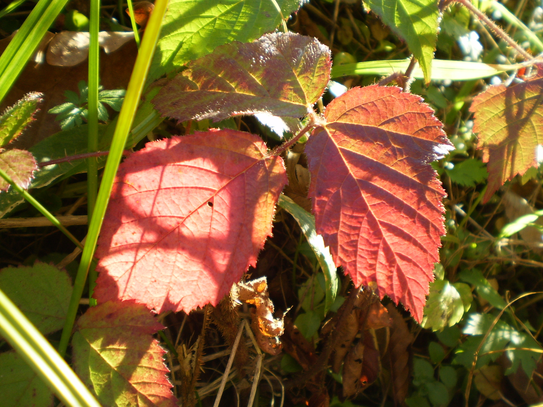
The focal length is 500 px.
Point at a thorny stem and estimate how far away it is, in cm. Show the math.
Location: (77, 157)
Edges: (37, 165), (129, 150)
Apparent size = √((129 − 37)² + (165 − 150)²) = 93 px
Real size ≈ 2.3 cm
Depth = focal length × real size / apparent size = 500 × 2.3 / 93 = 12.4 cm
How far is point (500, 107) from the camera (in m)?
0.158
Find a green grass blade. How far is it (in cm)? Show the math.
Location: (417, 74)
Edges: (333, 69), (523, 65)
Apparent size = √((523 − 333)² + (69 − 65)²) = 190 px
Real size ≈ 6.3 cm
Depth = focal length × real size / apparent size = 500 × 6.3 / 190 = 16.6 cm
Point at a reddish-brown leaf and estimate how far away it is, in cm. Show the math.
Location: (380, 189)
Edges: (367, 86), (417, 320)
Apparent size = √((417 − 367)² + (320 − 86)²) = 239 px
Real size ≈ 5.8 cm
Depth = focal length × real size / apparent size = 500 × 5.8 / 239 = 12.1 cm
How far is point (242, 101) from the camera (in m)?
0.126
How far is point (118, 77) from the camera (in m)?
0.160
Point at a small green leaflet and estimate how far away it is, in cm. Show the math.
Location: (315, 246)
Edges: (282, 194), (335, 299)
Apparent size = √((335 − 282)² + (299 − 194)²) = 118 px
Real size ≈ 3.4 cm
Depth = focal length × real size / apparent size = 500 × 3.4 / 118 = 14.4 cm
